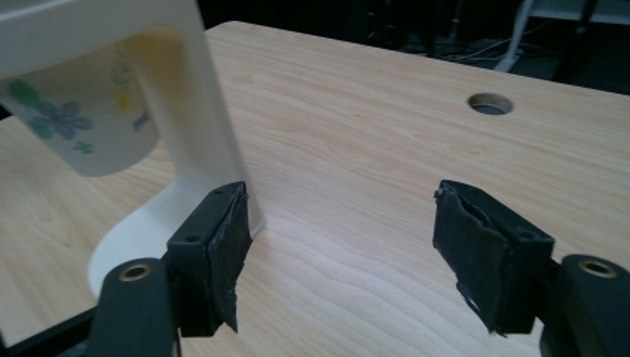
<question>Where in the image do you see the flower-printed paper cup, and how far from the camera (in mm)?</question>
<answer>(x=80, y=112), 156mm</answer>
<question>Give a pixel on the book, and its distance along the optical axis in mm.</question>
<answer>No book in view, so I can't say.</answer>
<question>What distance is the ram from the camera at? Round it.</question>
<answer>I don't see any ram in this image.</answer>
